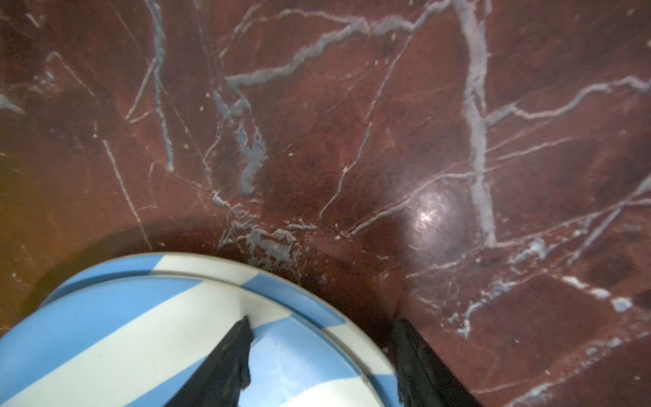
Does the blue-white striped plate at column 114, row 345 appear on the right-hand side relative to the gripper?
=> nope
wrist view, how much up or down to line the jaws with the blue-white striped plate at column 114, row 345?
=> 0.9 centimetres down
